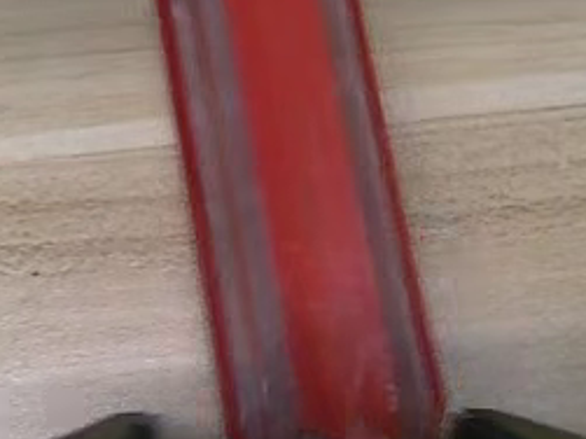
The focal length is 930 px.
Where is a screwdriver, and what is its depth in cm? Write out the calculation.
Position in the image: (330, 374)
Opposite edges: (222, 410), (440, 375)
Size in pixels = √((440 − 222)² + (410 − 375)²) = 221 px
True size ≈ 2.4 cm
Depth = focal length × true size / size in pixels = 930 × 2.4 / 221 = 10.1 cm
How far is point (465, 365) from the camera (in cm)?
11.4
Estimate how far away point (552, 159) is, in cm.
11.9
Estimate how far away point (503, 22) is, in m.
0.12
